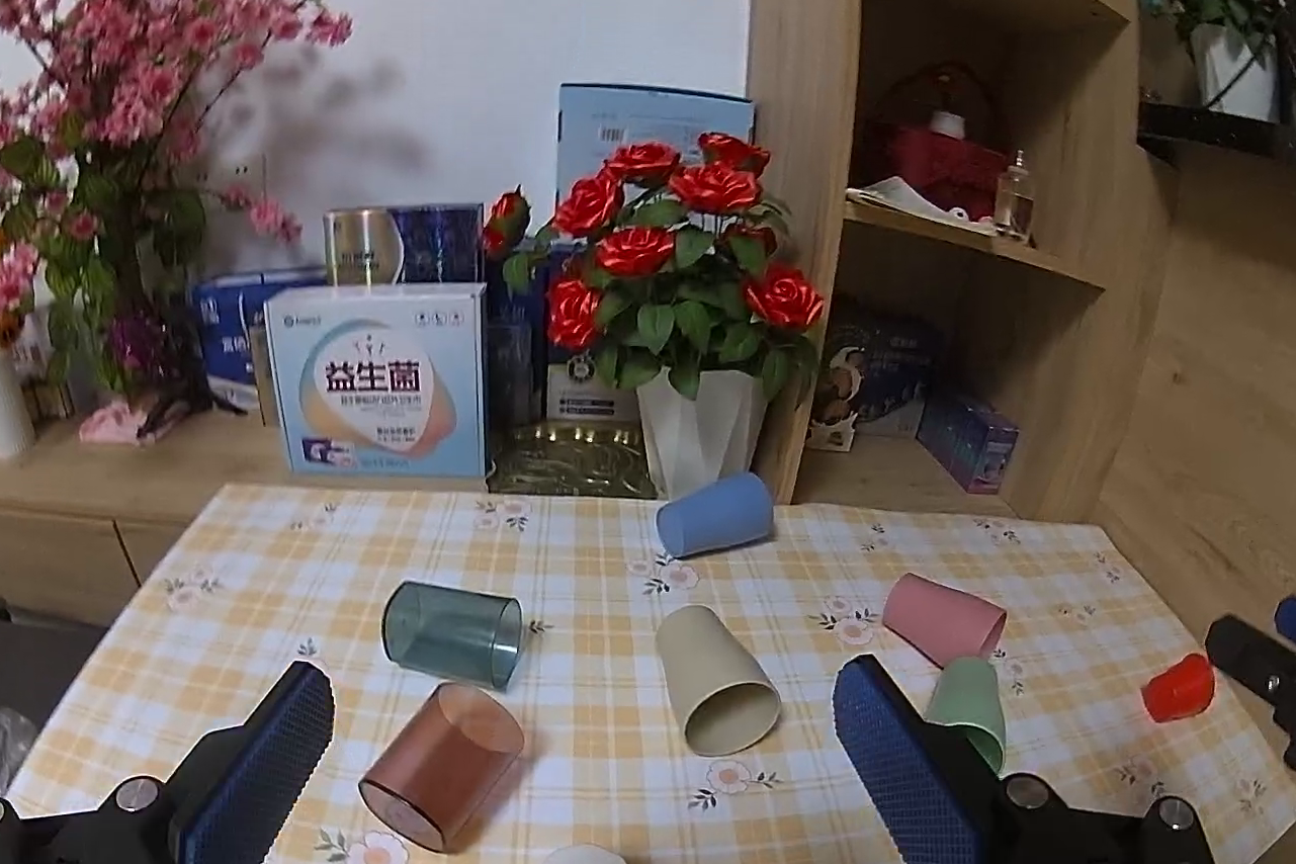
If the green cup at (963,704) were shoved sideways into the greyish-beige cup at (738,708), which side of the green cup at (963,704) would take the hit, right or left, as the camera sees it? Left
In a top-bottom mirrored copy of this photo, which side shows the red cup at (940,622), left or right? Right
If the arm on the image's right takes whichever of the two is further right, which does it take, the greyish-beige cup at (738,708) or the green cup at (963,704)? The green cup
